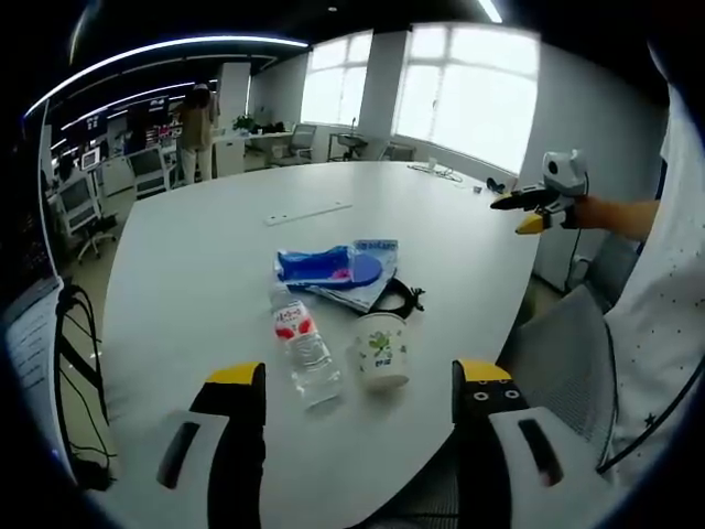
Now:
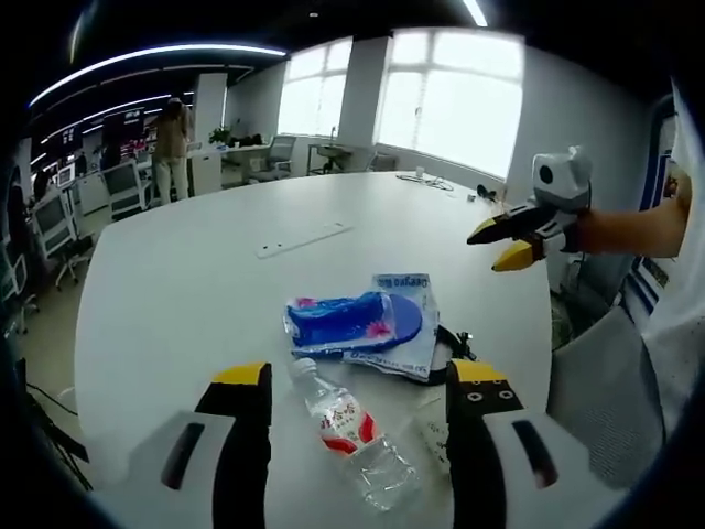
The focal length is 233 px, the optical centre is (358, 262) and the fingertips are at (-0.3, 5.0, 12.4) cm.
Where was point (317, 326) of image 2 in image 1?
[298, 268]
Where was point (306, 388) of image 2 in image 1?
[277, 300]
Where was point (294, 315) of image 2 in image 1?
[282, 259]
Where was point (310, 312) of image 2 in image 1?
[294, 257]
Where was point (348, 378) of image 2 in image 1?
[313, 306]
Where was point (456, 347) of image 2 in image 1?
[408, 298]
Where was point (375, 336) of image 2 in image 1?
[338, 278]
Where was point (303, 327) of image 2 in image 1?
[287, 268]
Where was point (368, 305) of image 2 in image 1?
[337, 256]
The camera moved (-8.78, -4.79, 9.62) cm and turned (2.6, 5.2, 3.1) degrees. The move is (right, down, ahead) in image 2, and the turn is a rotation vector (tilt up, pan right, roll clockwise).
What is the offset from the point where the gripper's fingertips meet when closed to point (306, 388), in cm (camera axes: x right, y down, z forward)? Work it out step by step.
Match in image 1: (277, 300)
Lens distortion: too large to triangulate
Estimated depth: about 19.8 cm
Right of the camera: about -5.1 cm
Down from the camera: about 12.3 cm
From the fingertips = (right, down, depth) - fingertips = (-5.1, 12.3, 19.8) - (-0.3, 5.0, 12.4) = (-4.8, 7.3, 7.4) cm
Between the fingers? no
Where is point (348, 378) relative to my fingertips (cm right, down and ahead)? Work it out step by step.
Match in image 1: (313, 306)
Lens distortion: too large to triangulate
Estimated depth: about 25.5 cm
Right of the camera: about -1.2 cm
Down from the camera: about 14.0 cm
From the fingertips = (right, down, depth) - fingertips = (-1.2, 14.0, 25.5) - (-0.3, 5.0, 12.4) = (-0.9, 9.0, 13.1) cm
Between the fingers? no
